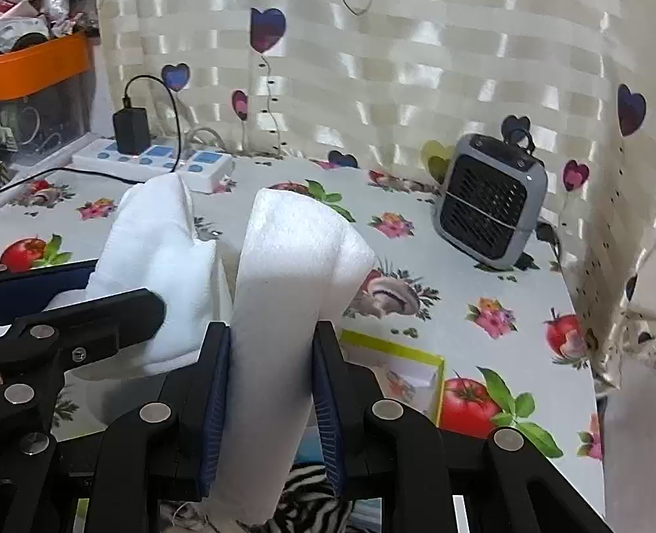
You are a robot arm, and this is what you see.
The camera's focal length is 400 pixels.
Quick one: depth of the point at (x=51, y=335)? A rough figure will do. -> 9 cm
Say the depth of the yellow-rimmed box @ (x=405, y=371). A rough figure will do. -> 31 cm
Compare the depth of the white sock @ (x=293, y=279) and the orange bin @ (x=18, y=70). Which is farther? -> The orange bin
